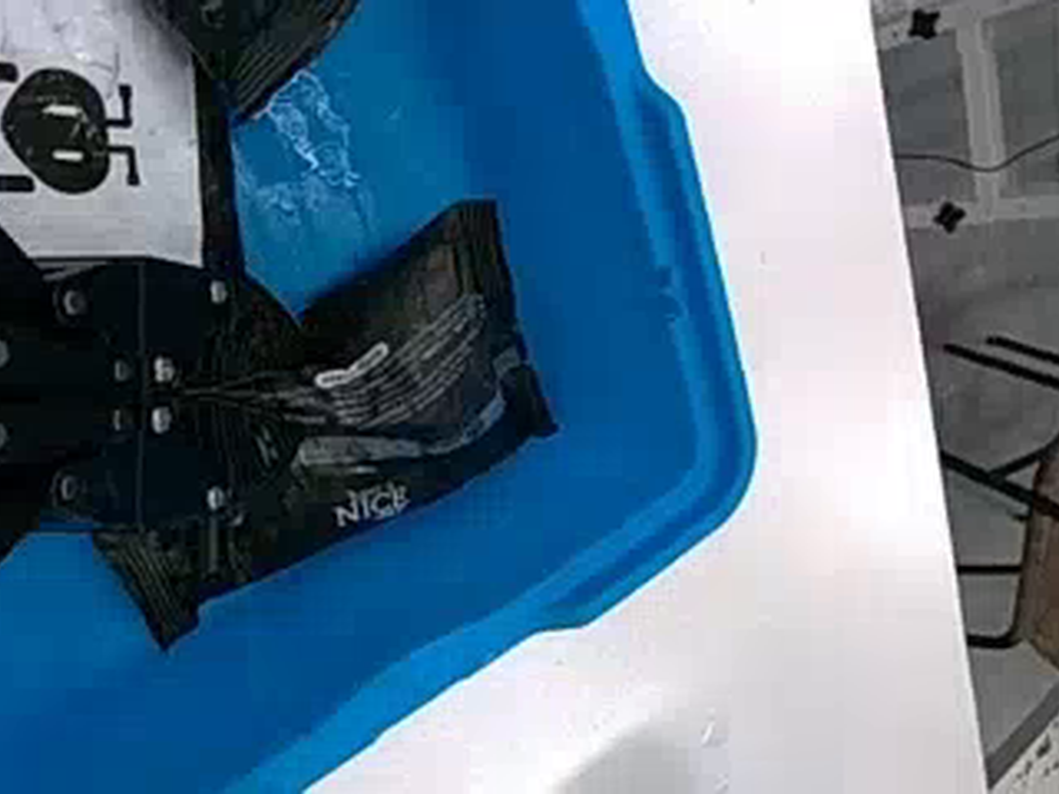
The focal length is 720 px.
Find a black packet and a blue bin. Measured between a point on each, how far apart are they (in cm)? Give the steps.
Black packet: pixel (382, 392), depth: about 20.8 cm
Blue bin: pixel (468, 97), depth: about 21.9 cm
Difference across the image: about 9.4 cm
Depth difference = 21.9 - 20.8 = 1.1 cm
Total distance = sqrt(difference across the image^2 + depth difference^2) = sqrt(9.4^2 + 1.1^2) = 9.5 cm
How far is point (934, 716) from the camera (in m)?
0.437
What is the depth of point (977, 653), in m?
1.958
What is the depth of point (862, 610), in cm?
38.5
